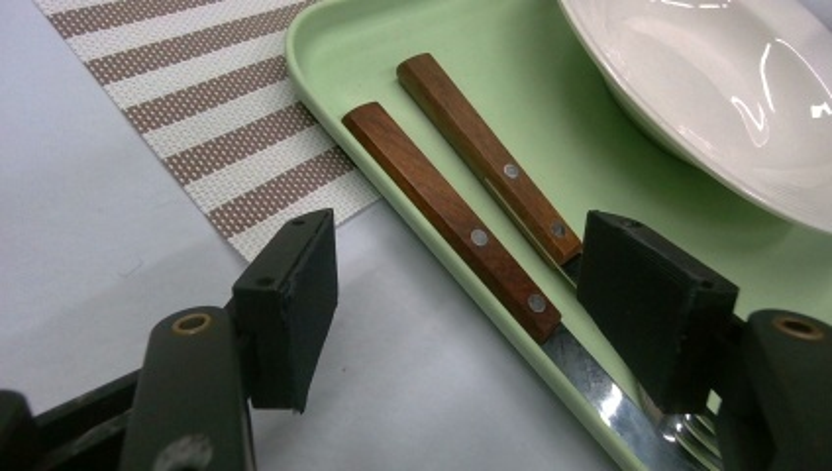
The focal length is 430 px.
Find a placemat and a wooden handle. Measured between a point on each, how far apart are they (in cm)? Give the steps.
Placemat: at (183, 57), depth ≈ 15.2 cm
Wooden handle: at (371, 124), depth ≈ 14.6 cm
Offset in the image plane ≈ 7.3 cm
Depth offset = 15.2 - 14.6 = 0.6 cm
Straight-line distance = √(offset in the image plane² + depth offset²) = √(7.3² + 0.6²) = 7.3 cm
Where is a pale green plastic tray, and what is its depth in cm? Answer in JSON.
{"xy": [503, 44], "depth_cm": 21.0}
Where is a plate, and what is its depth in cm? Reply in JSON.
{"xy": [715, 65], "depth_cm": 25.4}
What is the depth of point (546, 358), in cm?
12.6
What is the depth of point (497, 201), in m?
0.160
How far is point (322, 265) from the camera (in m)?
0.085
